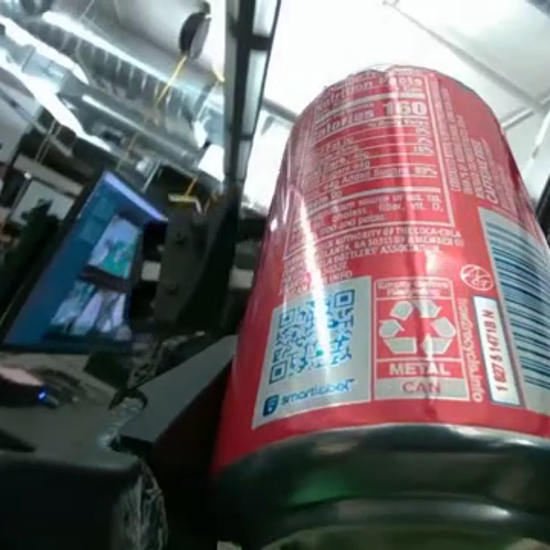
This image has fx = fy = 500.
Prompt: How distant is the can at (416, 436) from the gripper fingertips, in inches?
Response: 1.9

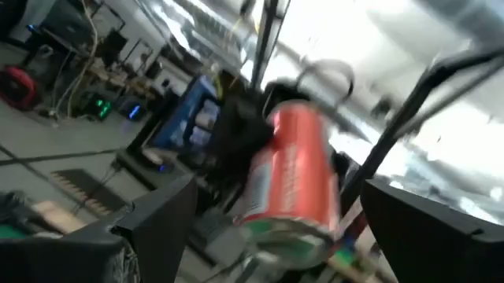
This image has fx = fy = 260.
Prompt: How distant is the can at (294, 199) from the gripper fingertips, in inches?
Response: 1.9

